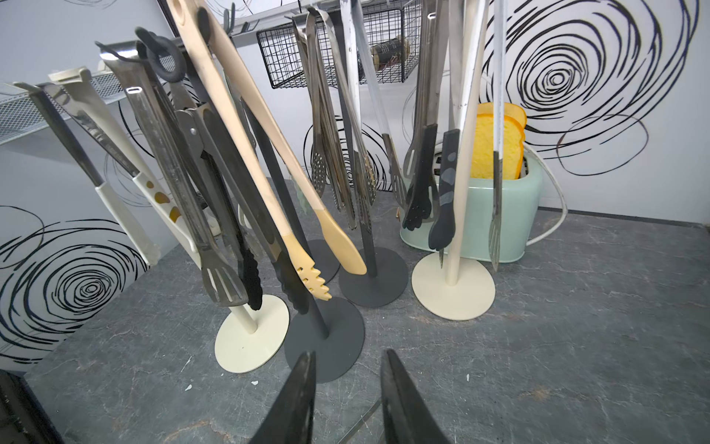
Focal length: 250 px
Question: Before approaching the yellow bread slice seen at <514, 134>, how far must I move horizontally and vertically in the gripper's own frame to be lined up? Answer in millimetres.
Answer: 244 millimetres right, 31 millimetres up.

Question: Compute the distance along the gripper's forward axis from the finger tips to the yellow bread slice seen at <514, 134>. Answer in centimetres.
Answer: Around 32.2 centimetres.

